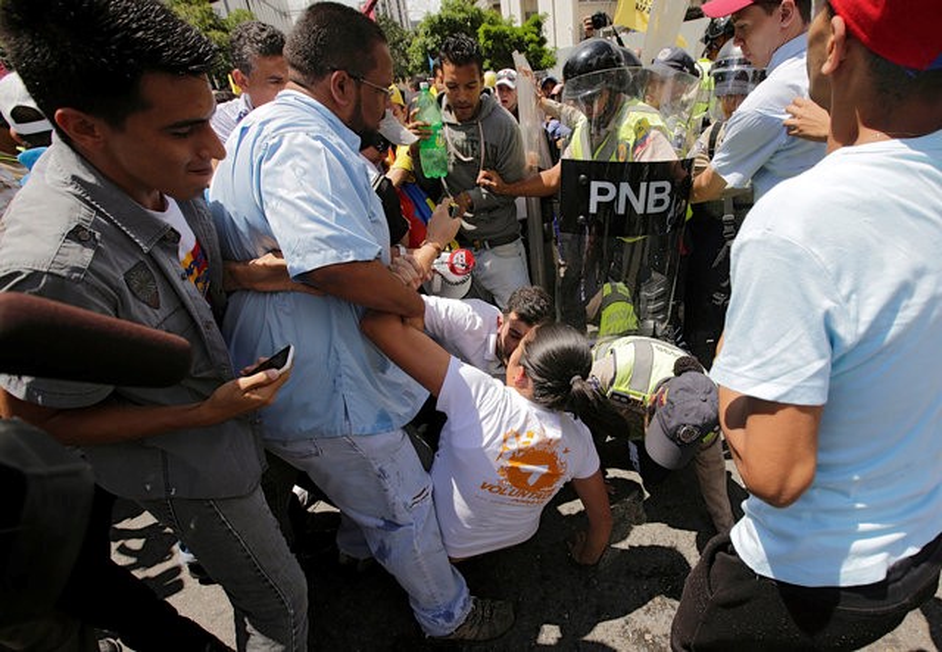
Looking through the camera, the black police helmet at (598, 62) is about 9.0 feet away.
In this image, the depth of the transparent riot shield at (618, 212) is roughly 6.8 feet.
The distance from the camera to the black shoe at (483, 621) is 5.8 feet.
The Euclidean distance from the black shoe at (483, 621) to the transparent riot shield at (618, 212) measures 4.4 feet.
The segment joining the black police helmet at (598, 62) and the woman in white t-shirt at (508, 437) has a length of 6.2 feet.
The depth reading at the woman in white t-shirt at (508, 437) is 5.3 feet.
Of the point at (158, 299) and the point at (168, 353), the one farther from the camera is the point at (158, 299).
